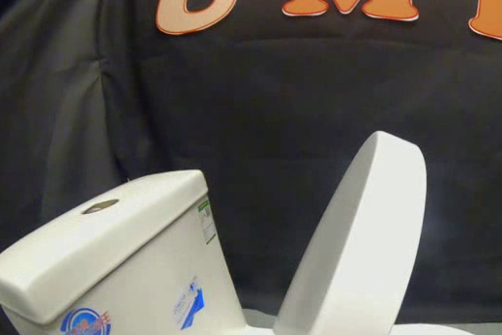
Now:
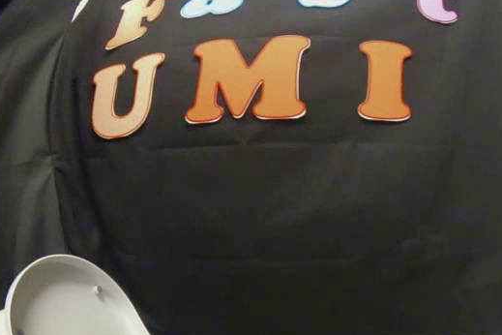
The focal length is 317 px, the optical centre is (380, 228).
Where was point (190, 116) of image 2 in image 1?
[288, 9]
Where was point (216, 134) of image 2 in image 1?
[316, 27]
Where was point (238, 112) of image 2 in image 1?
[345, 8]
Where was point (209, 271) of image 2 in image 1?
[292, 174]
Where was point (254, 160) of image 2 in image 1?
[359, 57]
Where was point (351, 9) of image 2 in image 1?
out of view
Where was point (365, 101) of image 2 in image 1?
[475, 17]
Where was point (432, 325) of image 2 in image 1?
out of view
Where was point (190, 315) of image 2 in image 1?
[259, 224]
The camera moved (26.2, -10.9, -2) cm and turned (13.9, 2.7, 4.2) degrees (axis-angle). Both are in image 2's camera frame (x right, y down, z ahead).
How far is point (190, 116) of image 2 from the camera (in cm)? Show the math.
In image 1: (288, 9)
Lens distortion: too large to triangulate
Estimated depth ≈ 84.3 cm
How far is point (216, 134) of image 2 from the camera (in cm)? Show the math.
In image 1: (316, 27)
Lens distortion: too large to triangulate
Estimated depth ≈ 88.0 cm
